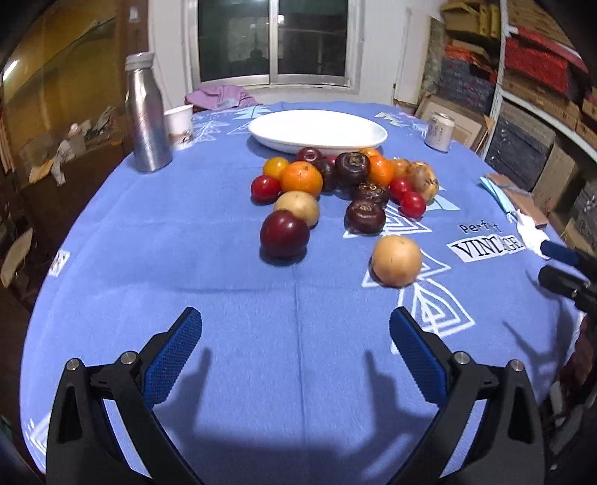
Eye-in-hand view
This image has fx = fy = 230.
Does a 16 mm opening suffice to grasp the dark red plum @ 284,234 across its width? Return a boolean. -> False
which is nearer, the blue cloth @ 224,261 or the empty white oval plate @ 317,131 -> The blue cloth
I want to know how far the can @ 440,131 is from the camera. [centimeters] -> 40.0 cm
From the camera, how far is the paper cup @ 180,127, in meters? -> 0.355 m
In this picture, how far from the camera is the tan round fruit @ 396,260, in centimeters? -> 16.4 cm
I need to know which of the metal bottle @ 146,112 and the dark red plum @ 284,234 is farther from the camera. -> The metal bottle
